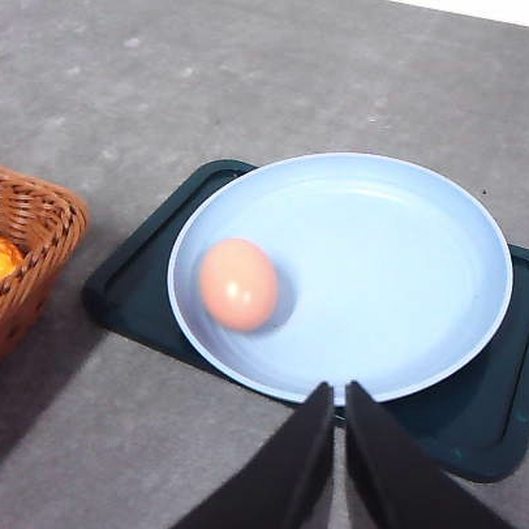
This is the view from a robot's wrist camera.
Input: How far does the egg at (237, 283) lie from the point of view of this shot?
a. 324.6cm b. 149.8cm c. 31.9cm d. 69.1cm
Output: c
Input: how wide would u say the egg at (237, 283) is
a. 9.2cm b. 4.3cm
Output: b
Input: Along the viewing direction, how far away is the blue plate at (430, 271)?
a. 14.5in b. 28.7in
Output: a
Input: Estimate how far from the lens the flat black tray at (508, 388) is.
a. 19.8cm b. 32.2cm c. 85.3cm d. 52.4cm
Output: b
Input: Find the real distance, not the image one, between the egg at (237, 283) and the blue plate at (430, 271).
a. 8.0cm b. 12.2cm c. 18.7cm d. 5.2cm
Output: b
